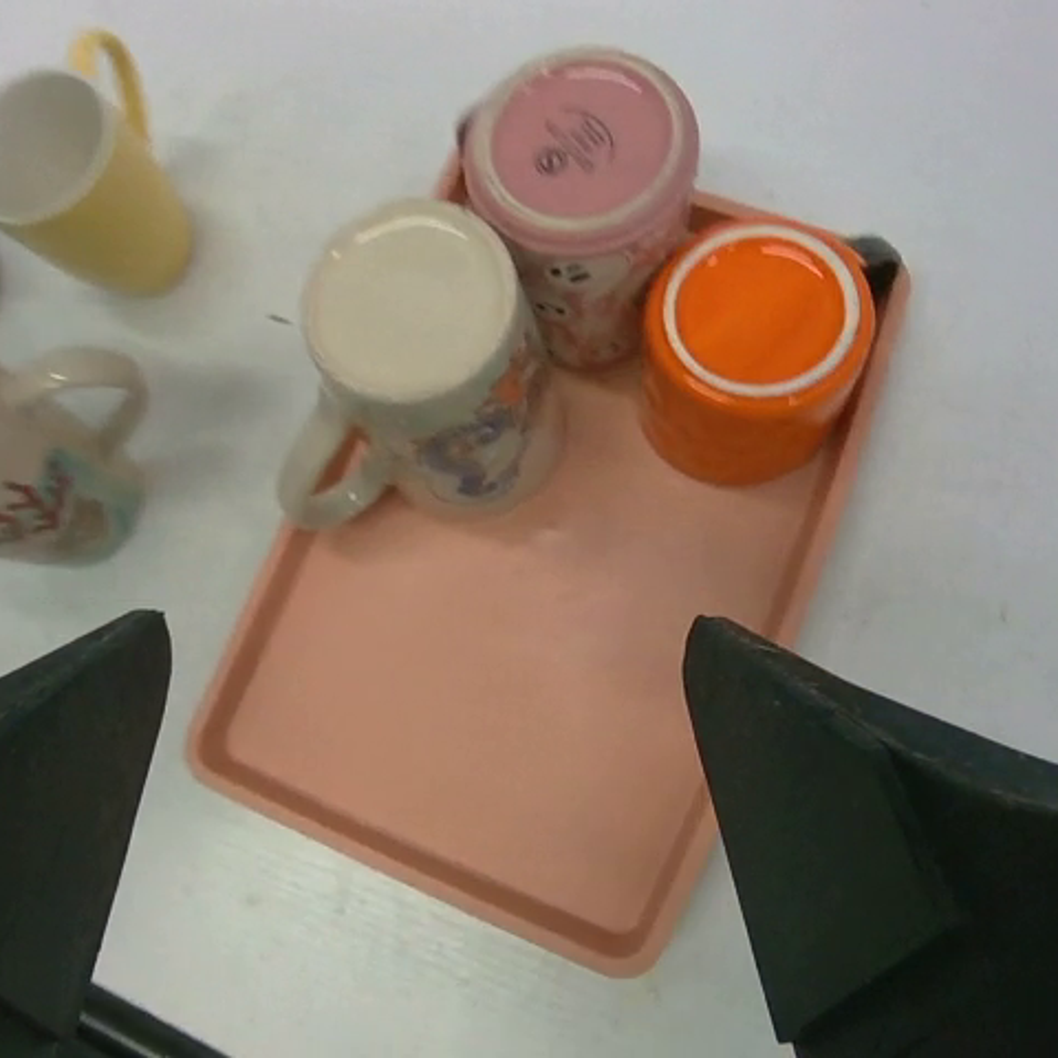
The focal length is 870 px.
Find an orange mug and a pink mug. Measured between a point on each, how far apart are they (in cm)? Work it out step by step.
Orange mug: pixel (759, 314), depth ≈ 32.2 cm
Pink mug: pixel (583, 144), depth ≈ 31.7 cm
Offset across the image ≈ 9.0 cm
Depth offset = 32.2 - 31.7 = 0.5 cm
Total distance = √(offset across the image² + depth offset²) = √(9.0² + 0.5²) = 9.0 cm
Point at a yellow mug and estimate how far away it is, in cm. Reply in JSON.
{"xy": [58, 170], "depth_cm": 44.6}
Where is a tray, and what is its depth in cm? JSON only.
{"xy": [444, 699], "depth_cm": 40.2}
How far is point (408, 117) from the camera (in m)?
0.485
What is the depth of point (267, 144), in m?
0.498
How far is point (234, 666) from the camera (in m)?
0.402
